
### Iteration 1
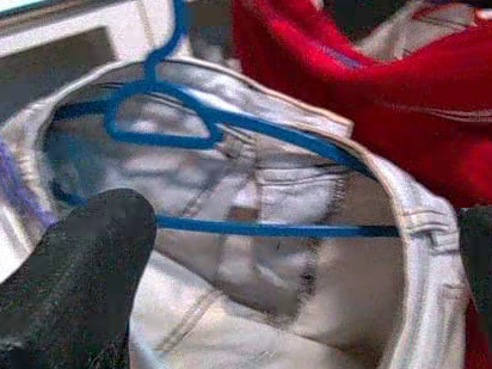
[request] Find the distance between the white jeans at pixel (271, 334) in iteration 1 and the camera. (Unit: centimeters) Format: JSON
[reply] {"estimate_cm": 30.3}

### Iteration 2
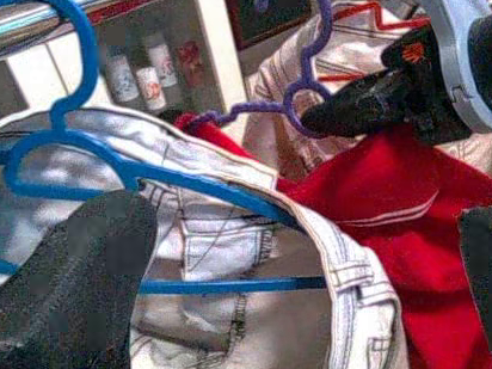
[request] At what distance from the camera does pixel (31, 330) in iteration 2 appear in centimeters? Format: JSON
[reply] {"estimate_cm": 6.1}
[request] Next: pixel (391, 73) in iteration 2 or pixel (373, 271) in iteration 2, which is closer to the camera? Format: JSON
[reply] {"estimate": "pixel (373, 271) in iteration 2"}
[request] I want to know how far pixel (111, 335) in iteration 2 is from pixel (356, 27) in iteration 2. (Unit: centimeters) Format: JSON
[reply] {"estimate_cm": 44.7}
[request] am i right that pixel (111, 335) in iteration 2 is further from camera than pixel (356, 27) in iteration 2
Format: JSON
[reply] {"estimate": false}
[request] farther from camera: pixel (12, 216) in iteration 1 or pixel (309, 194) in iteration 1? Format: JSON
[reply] {"estimate": "pixel (309, 194) in iteration 1"}
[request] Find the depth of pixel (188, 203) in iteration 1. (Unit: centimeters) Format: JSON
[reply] {"estimate_cm": 30.2}
